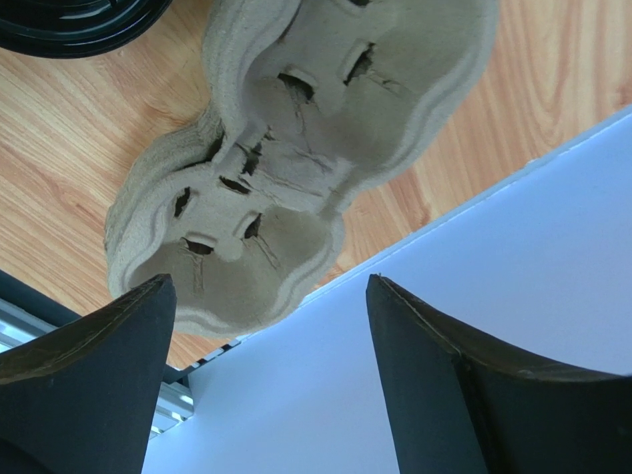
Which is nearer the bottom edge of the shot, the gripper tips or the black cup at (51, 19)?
The gripper tips are nearer the bottom of the shot than the black cup at (51, 19).
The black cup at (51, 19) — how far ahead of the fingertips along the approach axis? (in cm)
5.5 centimeters or so.
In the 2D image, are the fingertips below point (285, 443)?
No.
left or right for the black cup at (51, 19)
Left, judging by the image.
